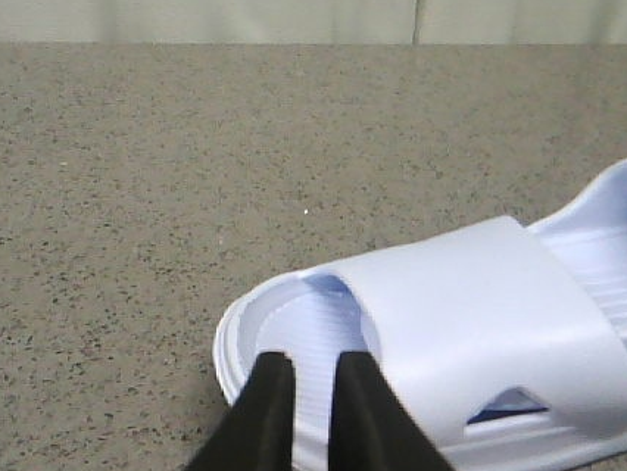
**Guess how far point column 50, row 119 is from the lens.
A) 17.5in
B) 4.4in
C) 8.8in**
A

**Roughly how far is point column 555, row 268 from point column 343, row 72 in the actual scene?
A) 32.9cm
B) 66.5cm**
A

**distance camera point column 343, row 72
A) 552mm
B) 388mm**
A

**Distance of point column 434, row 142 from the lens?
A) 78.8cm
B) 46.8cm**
B

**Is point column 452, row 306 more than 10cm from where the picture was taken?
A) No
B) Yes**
B

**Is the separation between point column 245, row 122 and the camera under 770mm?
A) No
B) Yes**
B

